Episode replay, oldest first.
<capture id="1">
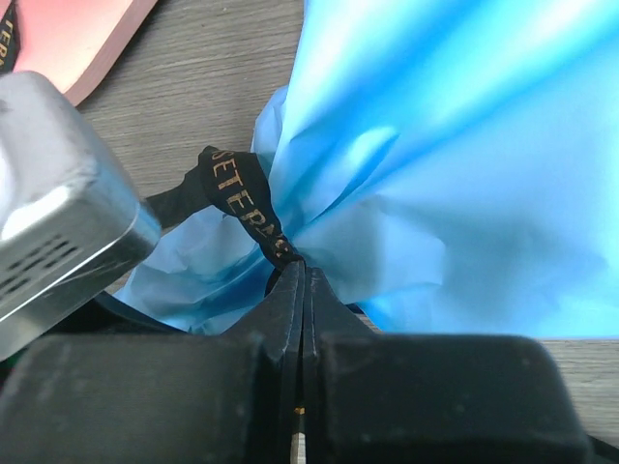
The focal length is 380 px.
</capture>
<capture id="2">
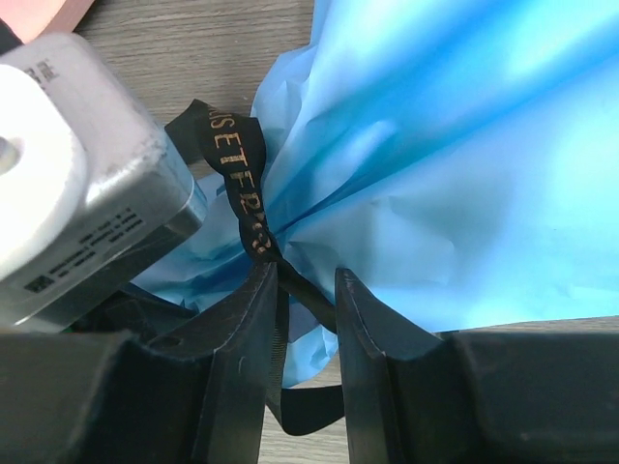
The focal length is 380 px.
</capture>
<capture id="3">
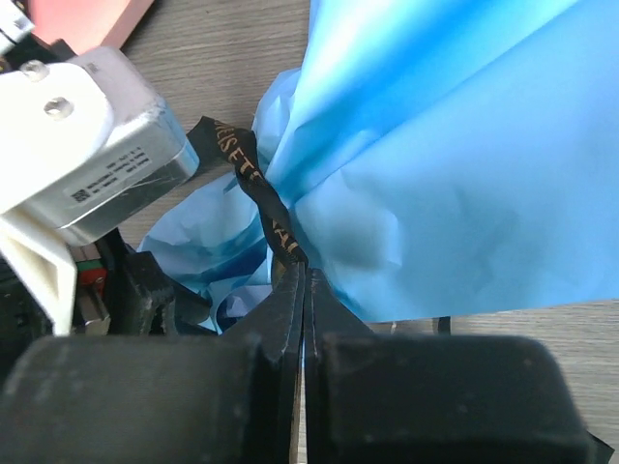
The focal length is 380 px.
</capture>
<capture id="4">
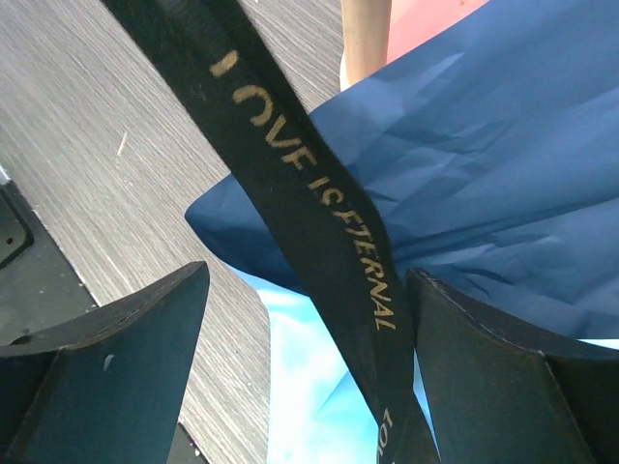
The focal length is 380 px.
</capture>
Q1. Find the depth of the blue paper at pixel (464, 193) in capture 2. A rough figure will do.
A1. Somewhere near 5in.

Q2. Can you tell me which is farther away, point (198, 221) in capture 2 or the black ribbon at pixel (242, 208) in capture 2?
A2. The black ribbon at pixel (242, 208) in capture 2.

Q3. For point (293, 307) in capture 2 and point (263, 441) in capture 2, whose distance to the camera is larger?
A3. The farther one is point (263, 441) in capture 2.

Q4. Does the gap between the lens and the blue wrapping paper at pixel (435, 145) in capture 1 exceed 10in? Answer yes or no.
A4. No.

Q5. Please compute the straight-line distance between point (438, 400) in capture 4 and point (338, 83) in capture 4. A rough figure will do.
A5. Close to 11in.

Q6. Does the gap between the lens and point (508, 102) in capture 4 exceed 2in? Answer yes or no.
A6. Yes.

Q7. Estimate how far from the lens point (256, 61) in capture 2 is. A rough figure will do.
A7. 9in or so.

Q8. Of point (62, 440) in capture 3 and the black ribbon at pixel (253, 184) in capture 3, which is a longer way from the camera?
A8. The black ribbon at pixel (253, 184) in capture 3 is farther.

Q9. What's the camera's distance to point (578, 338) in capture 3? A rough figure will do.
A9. Close to 8in.

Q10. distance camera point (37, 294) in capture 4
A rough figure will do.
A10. Looks like 13in.

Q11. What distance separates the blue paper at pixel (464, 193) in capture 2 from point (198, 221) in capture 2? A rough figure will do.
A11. That's roughly 4in.

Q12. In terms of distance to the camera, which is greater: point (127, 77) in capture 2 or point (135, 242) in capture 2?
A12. Point (127, 77) in capture 2 is deeper.

